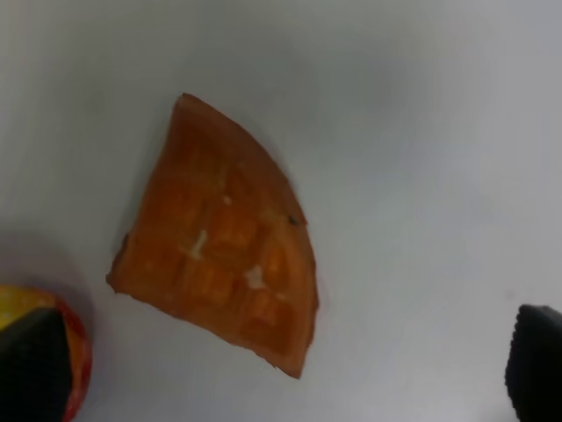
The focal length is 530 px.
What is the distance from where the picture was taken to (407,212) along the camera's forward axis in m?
0.216

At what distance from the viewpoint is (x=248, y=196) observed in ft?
0.594

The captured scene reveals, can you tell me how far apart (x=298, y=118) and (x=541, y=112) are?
0.312ft

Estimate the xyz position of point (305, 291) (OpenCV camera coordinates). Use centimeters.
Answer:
(0.8, 2.8, 18.9)

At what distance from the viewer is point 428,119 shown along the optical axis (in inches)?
8.45

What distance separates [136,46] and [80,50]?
2.3 cm

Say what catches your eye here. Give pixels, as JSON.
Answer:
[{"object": "ball", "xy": [76, 359]}]

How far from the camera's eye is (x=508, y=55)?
0.697 feet

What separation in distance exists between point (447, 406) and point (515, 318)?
0.145ft

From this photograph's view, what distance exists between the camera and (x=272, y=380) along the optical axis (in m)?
0.221

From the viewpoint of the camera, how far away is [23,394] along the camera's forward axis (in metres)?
0.098

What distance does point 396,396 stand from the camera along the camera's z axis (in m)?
0.217

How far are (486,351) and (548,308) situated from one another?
0.096ft

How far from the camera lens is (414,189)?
215 mm

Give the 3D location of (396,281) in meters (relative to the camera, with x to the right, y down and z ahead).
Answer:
(0.046, 0.028, 0.216)
